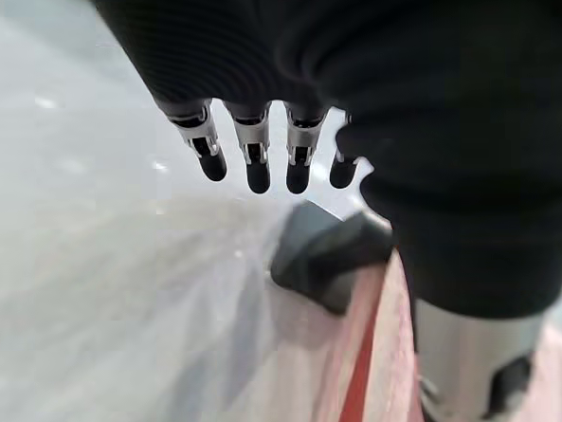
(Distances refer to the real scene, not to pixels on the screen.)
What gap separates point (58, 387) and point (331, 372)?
148mm

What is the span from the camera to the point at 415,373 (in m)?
0.17

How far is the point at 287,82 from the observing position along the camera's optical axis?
7.9 cm

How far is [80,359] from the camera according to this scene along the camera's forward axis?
14.0 centimetres

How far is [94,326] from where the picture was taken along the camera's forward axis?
147 mm

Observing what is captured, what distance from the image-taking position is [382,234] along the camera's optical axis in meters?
0.17

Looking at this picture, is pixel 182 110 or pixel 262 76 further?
pixel 182 110

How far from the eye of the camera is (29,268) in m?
0.15

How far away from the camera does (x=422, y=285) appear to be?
0.07m

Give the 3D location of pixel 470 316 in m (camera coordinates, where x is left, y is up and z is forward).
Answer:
(-0.042, -0.023, 0.064)

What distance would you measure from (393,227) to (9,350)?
0.564 feet

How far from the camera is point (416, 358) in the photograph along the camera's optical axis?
0.09 metres

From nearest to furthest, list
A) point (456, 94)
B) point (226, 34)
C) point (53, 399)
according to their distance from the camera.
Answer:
point (456, 94), point (226, 34), point (53, 399)

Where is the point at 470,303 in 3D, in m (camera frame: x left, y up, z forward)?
(-0.041, -0.020, 0.063)

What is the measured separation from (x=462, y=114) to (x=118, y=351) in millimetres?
172

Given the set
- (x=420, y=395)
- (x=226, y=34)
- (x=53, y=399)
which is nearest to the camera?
(x=226, y=34)

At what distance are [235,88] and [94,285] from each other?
0.435ft

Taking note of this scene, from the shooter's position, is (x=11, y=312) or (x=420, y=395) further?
(x=11, y=312)

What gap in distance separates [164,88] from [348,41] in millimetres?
56

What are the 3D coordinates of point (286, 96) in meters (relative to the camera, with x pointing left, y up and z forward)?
(-0.002, 0.032, 0.087)

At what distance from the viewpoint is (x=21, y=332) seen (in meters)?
0.14

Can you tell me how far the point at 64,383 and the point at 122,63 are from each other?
0.635ft

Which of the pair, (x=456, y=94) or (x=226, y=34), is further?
(x=226, y=34)
